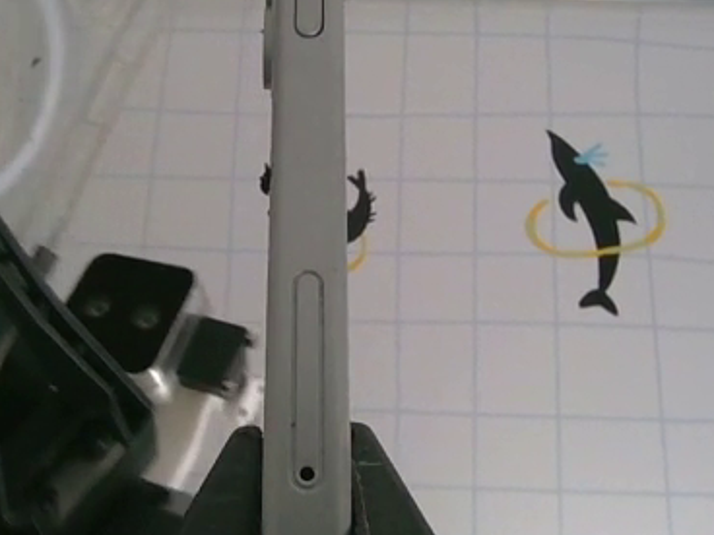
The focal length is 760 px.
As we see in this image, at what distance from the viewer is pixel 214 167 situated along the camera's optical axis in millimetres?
761

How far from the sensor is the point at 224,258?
2.454 feet

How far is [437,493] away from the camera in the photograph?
728 mm

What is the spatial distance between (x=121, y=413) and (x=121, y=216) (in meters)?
0.594

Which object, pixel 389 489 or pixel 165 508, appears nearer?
pixel 389 489

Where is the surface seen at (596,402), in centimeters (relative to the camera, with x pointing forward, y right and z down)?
(75.0, 22.4, 12.5)

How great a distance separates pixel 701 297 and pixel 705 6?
308mm

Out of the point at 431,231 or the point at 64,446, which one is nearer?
the point at 64,446

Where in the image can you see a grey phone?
(303, 159)

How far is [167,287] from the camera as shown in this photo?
24.3cm

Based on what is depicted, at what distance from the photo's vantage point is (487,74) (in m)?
0.793

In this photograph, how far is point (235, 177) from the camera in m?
0.761

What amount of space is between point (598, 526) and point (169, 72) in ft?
1.988

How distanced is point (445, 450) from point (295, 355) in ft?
2.231

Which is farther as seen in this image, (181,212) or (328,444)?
(181,212)

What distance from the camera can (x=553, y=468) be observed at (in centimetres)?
73.8

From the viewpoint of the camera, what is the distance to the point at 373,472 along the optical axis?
80 mm

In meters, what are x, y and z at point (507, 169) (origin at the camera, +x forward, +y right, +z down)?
(0.779, 0.151, -0.100)
